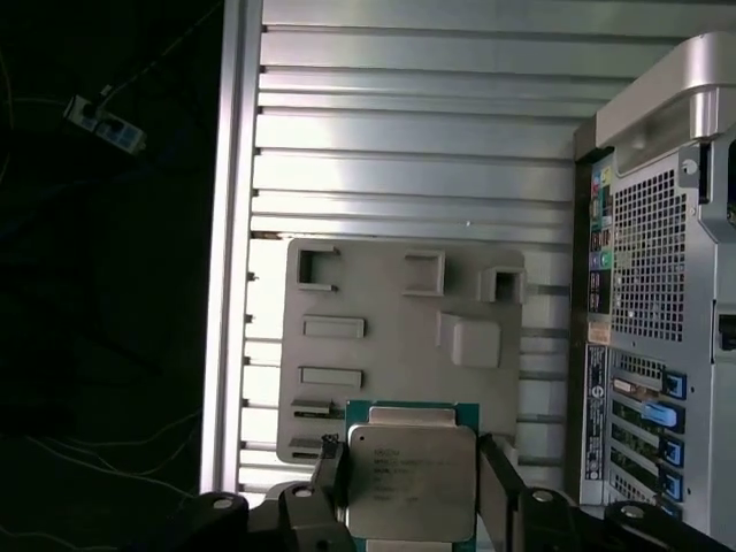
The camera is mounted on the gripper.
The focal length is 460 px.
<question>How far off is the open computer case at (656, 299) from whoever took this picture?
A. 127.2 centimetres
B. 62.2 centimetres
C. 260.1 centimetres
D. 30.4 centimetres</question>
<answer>D.</answer>
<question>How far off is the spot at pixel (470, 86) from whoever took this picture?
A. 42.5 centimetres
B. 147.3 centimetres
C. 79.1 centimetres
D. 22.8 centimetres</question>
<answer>A.</answer>
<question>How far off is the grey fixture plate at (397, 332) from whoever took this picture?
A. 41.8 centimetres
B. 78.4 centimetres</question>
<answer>A.</answer>
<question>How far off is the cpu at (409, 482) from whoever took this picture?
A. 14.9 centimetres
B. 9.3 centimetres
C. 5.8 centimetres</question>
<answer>A.</answer>
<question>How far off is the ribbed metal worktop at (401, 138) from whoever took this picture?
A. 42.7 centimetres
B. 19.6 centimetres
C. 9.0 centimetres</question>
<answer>A.</answer>
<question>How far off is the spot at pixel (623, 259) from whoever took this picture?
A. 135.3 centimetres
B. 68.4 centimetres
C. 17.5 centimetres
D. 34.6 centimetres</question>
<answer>D.</answer>
